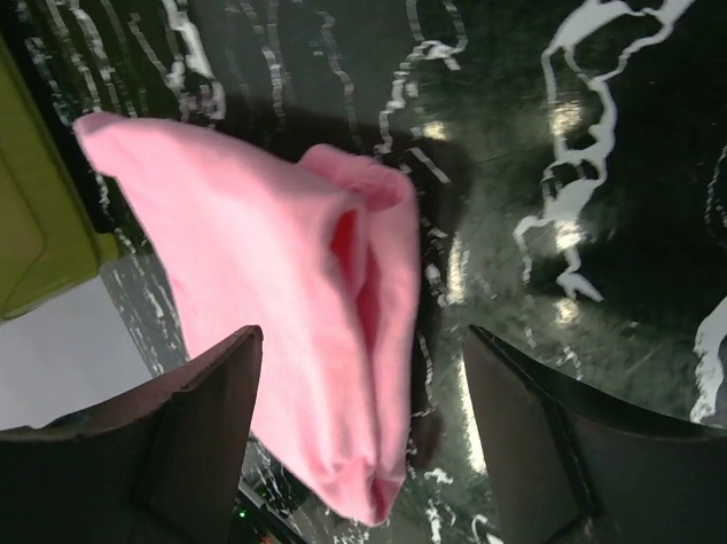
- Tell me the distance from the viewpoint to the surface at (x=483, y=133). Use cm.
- 13.7 cm
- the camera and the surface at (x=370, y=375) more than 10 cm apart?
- yep
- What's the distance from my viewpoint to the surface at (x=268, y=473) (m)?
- 0.515 m
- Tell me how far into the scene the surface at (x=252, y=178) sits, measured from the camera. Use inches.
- 6.8 in
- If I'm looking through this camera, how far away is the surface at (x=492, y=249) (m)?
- 0.154 m
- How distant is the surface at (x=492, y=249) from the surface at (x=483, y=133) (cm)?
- 3.9 cm
